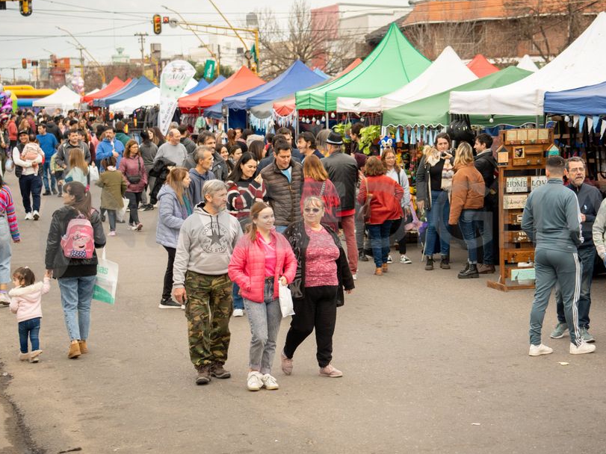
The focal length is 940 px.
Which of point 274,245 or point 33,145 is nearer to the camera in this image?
point 274,245

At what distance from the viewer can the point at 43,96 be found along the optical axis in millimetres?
73647

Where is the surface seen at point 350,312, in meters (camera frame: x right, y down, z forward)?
(0.56, 1.00, 10.93)

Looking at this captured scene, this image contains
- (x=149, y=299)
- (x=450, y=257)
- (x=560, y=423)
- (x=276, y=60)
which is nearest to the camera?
(x=560, y=423)

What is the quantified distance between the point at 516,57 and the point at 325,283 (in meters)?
55.6

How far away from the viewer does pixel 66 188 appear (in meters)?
9.13

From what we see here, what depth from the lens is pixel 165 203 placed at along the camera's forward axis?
34.8ft

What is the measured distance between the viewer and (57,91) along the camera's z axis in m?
62.5

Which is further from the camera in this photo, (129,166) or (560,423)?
(129,166)

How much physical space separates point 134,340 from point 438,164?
5.68m

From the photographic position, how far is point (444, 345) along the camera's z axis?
9154 millimetres

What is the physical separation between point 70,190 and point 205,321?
6.92 ft

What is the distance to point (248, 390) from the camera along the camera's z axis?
7717 mm

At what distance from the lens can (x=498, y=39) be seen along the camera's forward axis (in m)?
63.5

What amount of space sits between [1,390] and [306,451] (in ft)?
11.0

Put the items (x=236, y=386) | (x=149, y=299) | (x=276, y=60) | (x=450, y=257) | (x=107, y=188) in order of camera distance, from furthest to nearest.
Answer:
(x=276, y=60), (x=107, y=188), (x=450, y=257), (x=149, y=299), (x=236, y=386)

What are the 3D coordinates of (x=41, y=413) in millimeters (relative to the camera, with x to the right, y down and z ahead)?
(-2031, 1450, 7443)

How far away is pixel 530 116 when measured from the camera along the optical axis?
15.4m

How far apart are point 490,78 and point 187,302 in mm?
9905

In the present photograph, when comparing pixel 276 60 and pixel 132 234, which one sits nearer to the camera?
pixel 132 234

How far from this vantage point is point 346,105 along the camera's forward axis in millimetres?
18536

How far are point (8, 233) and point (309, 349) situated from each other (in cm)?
483

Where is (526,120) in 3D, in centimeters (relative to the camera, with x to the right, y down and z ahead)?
(380, -181, 1579)
